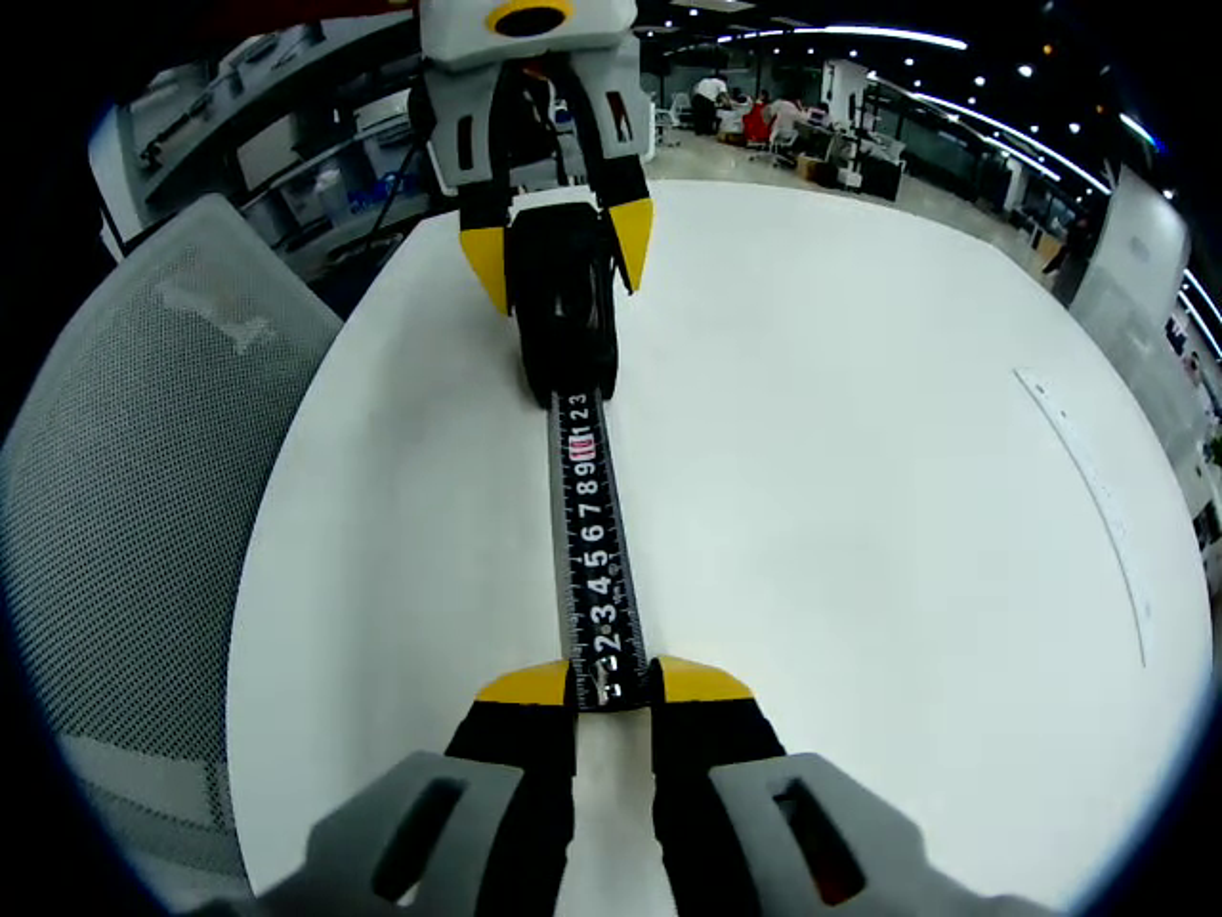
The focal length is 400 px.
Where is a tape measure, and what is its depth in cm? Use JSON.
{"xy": [608, 660], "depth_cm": 11.3}
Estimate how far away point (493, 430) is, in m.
0.189
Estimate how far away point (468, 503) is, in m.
0.166
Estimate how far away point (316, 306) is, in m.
0.258
